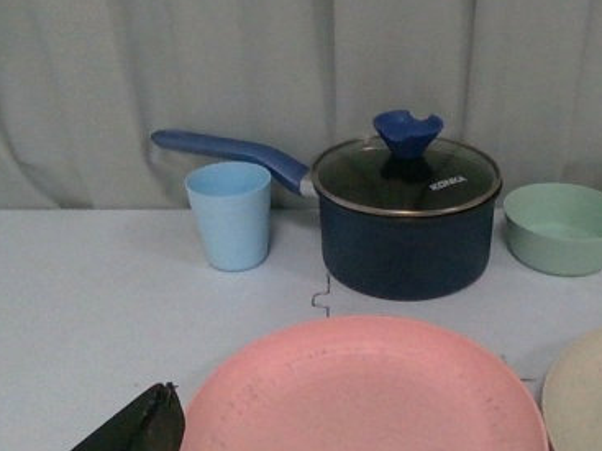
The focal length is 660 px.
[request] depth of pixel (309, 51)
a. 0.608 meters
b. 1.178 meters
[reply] a
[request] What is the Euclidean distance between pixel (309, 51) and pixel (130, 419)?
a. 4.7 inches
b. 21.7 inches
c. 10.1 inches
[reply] b
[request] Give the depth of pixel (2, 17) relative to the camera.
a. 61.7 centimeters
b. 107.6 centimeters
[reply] a
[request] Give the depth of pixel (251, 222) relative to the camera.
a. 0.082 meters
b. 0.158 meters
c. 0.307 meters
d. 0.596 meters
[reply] d
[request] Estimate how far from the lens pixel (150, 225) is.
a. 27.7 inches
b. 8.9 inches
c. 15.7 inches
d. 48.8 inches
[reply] a
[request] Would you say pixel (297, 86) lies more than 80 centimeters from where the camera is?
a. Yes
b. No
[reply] b
